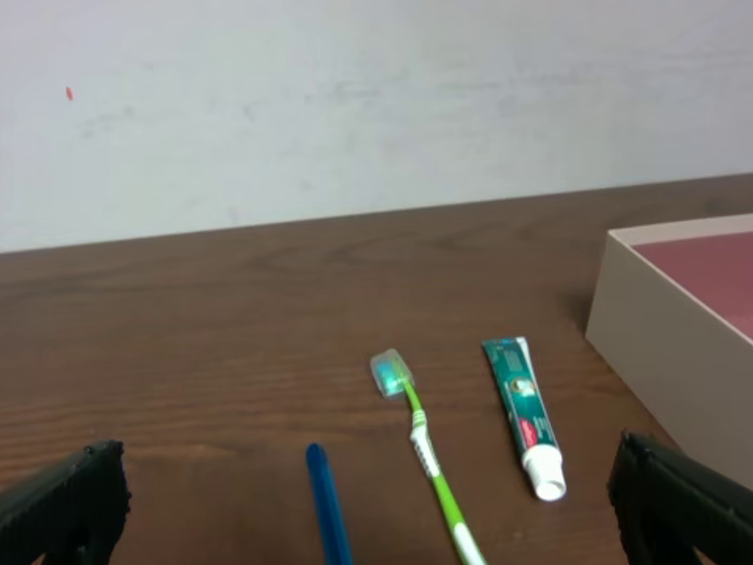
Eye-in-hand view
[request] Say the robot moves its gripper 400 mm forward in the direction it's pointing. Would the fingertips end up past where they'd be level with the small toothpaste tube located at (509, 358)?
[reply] yes
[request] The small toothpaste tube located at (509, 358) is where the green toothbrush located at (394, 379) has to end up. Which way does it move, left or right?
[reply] right
